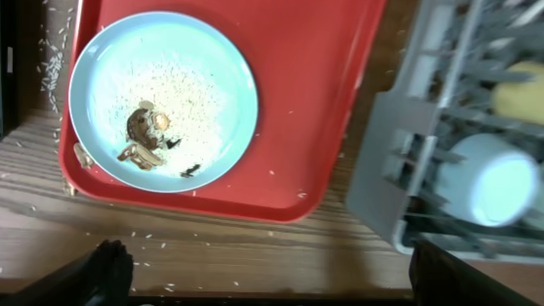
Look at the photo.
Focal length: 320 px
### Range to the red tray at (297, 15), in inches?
13.7in.

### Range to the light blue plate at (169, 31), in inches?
12.6in.

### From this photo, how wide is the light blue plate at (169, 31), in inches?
7.4in.

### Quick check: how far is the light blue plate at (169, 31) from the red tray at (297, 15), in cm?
13.7cm.

